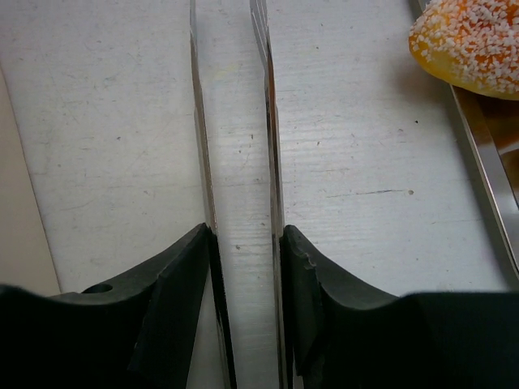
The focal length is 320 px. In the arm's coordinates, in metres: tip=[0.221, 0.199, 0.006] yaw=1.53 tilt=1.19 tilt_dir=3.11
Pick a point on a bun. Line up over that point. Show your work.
Bun: pixel (464, 40)
Going straight down, the gripper lands at: (246, 235)
Gap right in the picture ≈ 0.095 m
Gap up in the picture ≈ 0.077 m
Picture right, in the arm's axes = (cos(yaw), sin(yaw)) = (cos(1.53), sin(1.53)) = (0.041, 0.999)
Picture up, in the arm's axes = (-sin(yaw), cos(yaw)) = (-0.999, 0.041)
Move = gap right · picture right + gap up · picture up = 0.095 · (0.041, 0.999) + 0.077 · (-0.999, 0.041) = (-0.073, 0.098) m
Goal = tip + move = (0.221, 0.199) + (-0.073, 0.098) = (0.148, 0.297) m
Length of the move = √((-0.073)² + 0.098²) = 0.122 m
Lined up before moving (within 0.02 m)? 0.122 ≥ 0.02, so no
